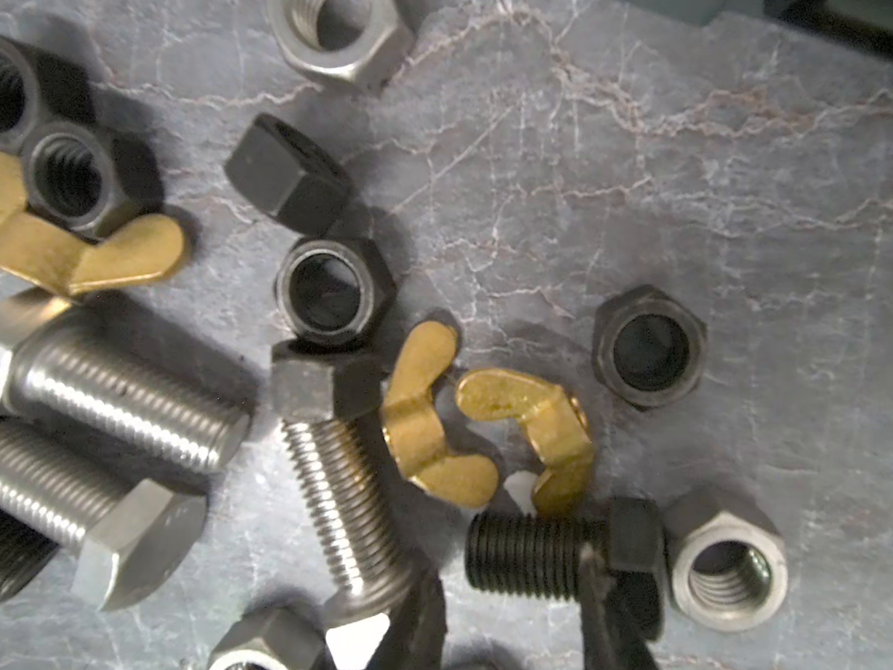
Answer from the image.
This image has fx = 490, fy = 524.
If the gripper is at the image centre, which way, left or right, must it move in the image to get away from the brass wing nut @ 72,267?
1) left
2) right
2
Left or right: which direction should I push the brass wing nut @ 72,267 to widen its gap from the photo's centre line?
1) left
2) right
1
Going from the bottom of the image toward the top, which do you get to later: the brass wing nut @ 72,267 or the black hex bolt @ 522,554?
1) the black hex bolt
2) the brass wing nut
2
